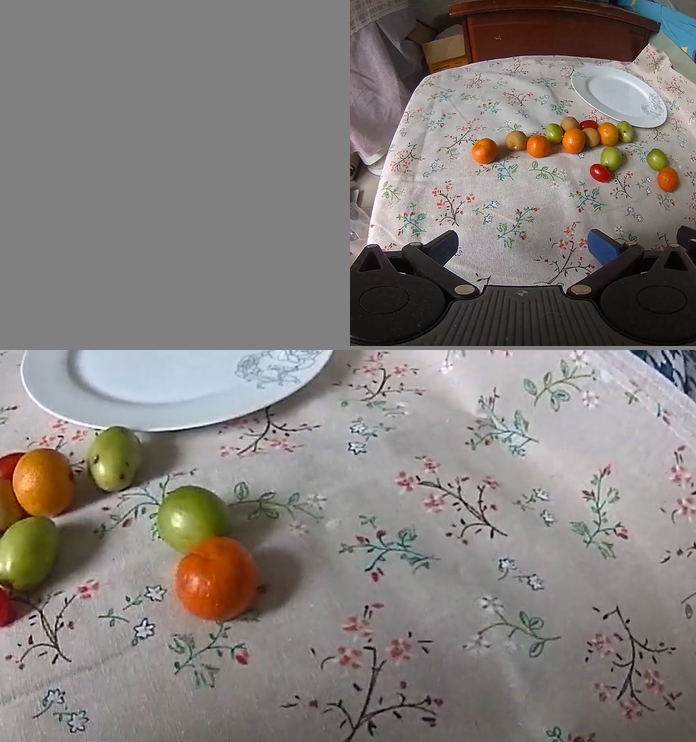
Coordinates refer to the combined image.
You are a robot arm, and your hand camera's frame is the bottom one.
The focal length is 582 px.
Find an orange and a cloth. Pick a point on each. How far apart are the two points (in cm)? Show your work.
Orange: pixel (217, 577), depth ≈ 21.7 cm
Cloth: pixel (470, 596), depth ≈ 24.2 cm
Difference across the image ≈ 10.4 cm
Depth difference = 24.2 − 21.7 = 2.5 cm
Total distance = √(difference across the image² + depth difference²) = √(10.4² + 2.5²) = 10.7 cm
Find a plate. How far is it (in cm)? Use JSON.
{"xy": [179, 351], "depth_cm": 34.3}
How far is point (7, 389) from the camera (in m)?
0.325
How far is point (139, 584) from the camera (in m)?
0.241
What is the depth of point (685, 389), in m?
0.323
